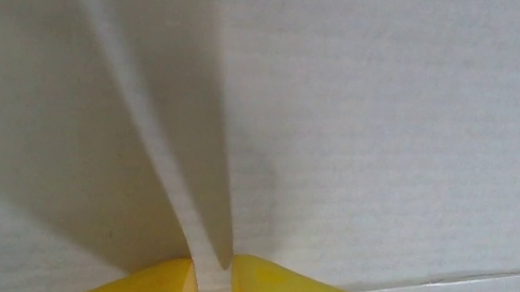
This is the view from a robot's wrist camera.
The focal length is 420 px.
Sideways, where's the white cardboard paper box located at [127, 70] compared to the fingertips (mm)? A rough figure will do. Number only. Positive means right.
-15
Camera-to-white cardboard paper box located at [127, 70] range (mm)? A rough figure will do. Number only.
75
